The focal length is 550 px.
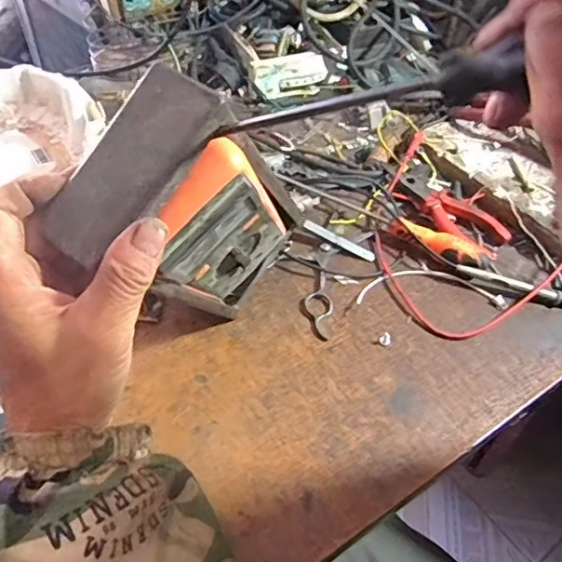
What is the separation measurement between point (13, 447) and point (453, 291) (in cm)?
38.1

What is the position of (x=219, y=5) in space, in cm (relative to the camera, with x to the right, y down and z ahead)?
(-8.1, -36.0, 72.3)

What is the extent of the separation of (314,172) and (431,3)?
35.1 cm

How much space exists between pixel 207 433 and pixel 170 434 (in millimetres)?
27

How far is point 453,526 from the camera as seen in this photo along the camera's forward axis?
1.159 metres

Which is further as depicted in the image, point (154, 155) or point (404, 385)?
point (404, 385)

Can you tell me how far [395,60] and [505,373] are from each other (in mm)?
493

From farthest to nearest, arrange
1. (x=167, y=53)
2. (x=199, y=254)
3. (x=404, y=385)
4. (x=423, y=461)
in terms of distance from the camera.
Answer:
(x=167, y=53) → (x=404, y=385) → (x=423, y=461) → (x=199, y=254)

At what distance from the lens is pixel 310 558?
1.149 feet

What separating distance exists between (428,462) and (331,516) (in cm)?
8.2

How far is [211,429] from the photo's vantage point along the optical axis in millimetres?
400

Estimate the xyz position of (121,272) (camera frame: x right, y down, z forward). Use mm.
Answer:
(-75, -4, 261)

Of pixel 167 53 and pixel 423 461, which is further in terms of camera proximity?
pixel 167 53

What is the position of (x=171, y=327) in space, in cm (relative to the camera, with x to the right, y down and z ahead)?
(-8.9, 3.8, 45.2)

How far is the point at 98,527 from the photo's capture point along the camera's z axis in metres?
0.240

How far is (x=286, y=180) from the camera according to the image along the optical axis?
57.0 centimetres

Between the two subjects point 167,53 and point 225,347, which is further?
point 167,53

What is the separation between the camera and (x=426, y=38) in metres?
0.756

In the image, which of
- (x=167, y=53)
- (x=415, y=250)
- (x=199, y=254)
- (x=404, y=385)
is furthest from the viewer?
(x=167, y=53)

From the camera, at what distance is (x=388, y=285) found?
1.654ft

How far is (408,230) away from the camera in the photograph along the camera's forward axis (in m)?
0.519

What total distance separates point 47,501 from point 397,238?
0.386m

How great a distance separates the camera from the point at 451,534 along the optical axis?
3.775 feet
